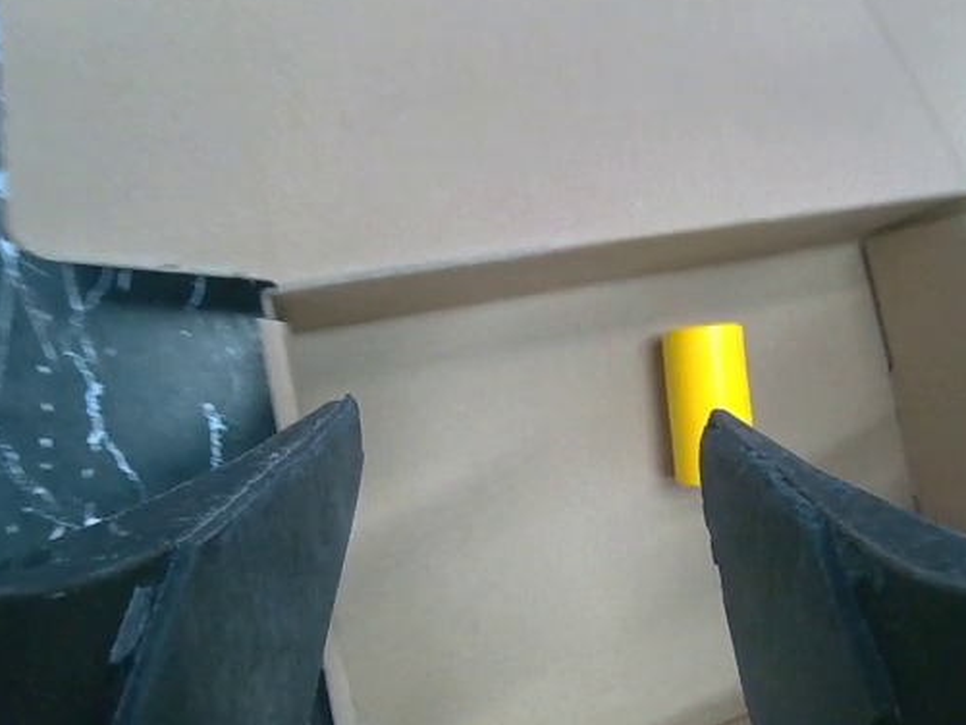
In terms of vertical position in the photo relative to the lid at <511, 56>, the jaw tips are further down.
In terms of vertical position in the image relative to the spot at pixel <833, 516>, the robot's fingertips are further up.
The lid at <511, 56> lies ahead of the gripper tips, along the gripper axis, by 144 mm.
